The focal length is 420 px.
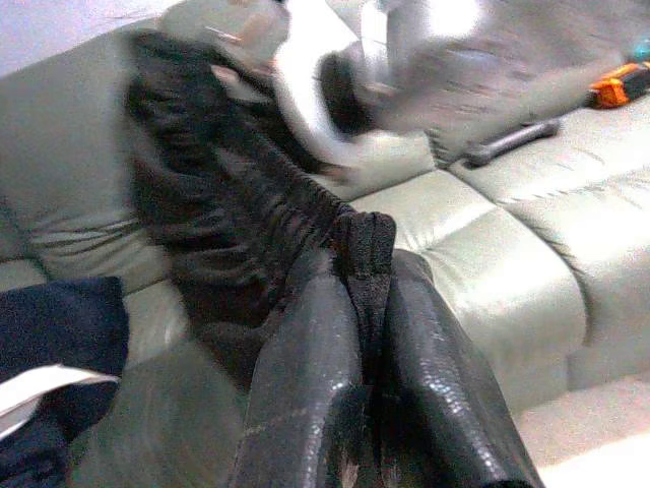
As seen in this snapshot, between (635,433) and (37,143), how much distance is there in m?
1.287

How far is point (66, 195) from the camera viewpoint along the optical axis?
2.868ft

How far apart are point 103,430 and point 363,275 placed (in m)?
0.664

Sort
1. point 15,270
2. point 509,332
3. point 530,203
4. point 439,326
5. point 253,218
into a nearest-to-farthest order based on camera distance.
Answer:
point 439,326 → point 253,218 → point 509,332 → point 530,203 → point 15,270

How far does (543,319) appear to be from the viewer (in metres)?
0.580

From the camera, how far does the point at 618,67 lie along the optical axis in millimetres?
941

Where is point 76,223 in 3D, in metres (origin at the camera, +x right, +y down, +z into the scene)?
(-0.550, -0.040, 0.885)

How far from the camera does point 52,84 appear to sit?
33.02 inches

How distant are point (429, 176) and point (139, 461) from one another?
0.758 meters

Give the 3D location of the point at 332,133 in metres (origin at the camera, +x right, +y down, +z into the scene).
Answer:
(0.001, -0.052, 0.197)

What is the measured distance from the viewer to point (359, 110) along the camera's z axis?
19.5cm

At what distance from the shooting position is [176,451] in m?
0.562

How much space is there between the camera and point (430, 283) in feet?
0.255

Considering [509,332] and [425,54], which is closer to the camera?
[425,54]

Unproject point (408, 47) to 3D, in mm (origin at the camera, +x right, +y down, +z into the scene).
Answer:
(33, -83, 174)

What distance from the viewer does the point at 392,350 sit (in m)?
0.064

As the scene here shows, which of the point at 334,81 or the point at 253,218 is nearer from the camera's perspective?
the point at 253,218

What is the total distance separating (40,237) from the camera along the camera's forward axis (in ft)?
2.920

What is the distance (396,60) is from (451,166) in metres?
0.823

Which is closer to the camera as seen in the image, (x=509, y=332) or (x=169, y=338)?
(x=509, y=332)

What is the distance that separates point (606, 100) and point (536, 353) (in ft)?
2.179

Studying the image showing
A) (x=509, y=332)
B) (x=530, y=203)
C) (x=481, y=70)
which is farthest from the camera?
(x=530, y=203)

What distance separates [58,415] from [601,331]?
75.2cm
